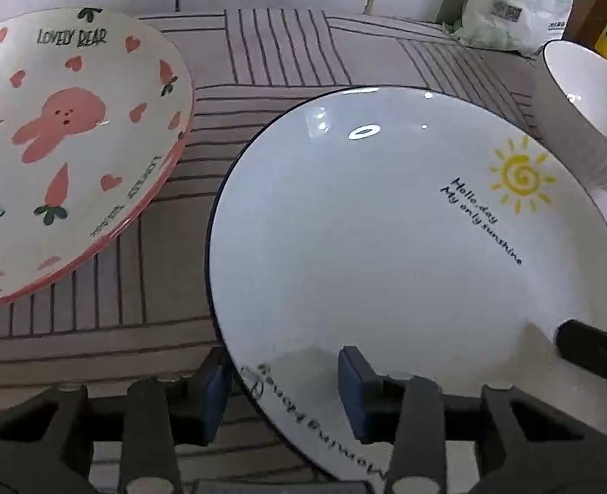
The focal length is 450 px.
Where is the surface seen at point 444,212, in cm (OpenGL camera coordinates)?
(6.9, 1.7, -21.5)

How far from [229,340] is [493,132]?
17.7 centimetres

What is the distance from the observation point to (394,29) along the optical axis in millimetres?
319

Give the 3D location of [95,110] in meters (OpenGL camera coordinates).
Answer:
(-0.113, 0.075, -0.222)

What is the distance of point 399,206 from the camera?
209 millimetres

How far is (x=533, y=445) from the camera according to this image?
67 millimetres

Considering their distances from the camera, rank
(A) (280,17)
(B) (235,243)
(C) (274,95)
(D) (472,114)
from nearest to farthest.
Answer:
(B) (235,243) → (D) (472,114) → (C) (274,95) → (A) (280,17)

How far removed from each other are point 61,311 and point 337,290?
0.117 meters

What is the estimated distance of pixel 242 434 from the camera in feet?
0.524

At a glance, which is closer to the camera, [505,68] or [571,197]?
[571,197]

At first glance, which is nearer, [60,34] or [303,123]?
[303,123]

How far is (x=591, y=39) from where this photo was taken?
13.24 inches

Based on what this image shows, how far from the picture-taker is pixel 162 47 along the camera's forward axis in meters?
0.219

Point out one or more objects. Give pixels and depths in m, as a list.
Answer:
- bunny-and-carrot plate (20, 150): 0.202 m
- yellow sun (522, 175): 0.223 m

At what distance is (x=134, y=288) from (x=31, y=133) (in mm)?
113

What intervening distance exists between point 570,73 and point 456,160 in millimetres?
141

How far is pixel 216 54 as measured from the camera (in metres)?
0.265

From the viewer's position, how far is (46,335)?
16.4 cm
